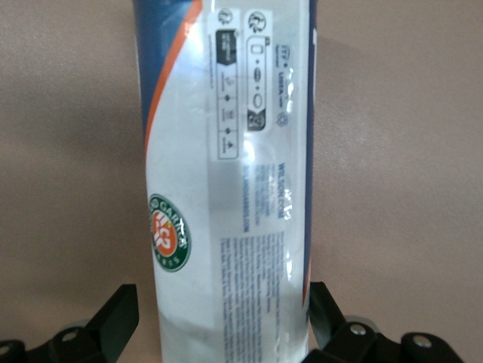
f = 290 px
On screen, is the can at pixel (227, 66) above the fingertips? Yes.
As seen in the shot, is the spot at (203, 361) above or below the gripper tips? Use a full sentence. The spot at (203, 361) appears below the gripper tips in the shot.
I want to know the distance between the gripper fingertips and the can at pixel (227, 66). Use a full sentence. From the end effector fingertips to the can at pixel (227, 66) it is 12.1cm.
